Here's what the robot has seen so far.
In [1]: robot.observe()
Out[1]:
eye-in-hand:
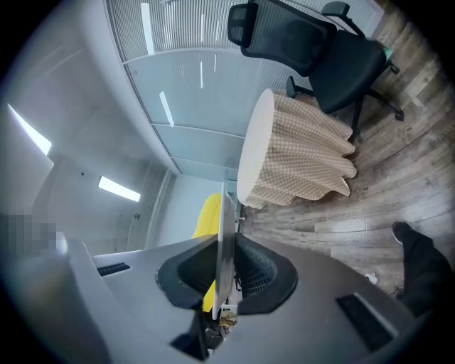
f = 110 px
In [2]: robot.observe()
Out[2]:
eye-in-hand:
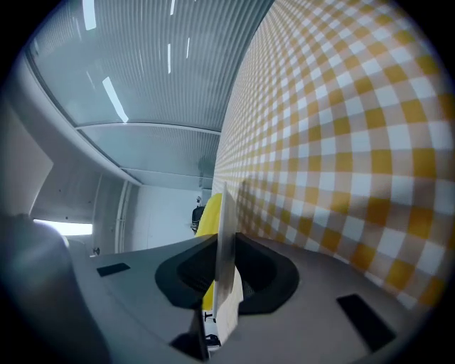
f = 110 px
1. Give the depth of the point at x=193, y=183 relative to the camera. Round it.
7 feet
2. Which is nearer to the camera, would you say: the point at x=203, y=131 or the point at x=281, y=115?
the point at x=281, y=115
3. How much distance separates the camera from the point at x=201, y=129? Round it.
3 feet
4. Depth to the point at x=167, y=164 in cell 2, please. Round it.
5 feet
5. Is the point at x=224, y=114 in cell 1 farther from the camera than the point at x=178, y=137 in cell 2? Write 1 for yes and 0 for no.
1
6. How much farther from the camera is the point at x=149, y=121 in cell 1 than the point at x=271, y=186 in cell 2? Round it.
4 feet
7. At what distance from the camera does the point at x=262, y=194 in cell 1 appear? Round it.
2 feet
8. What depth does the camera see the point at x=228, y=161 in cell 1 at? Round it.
8 feet
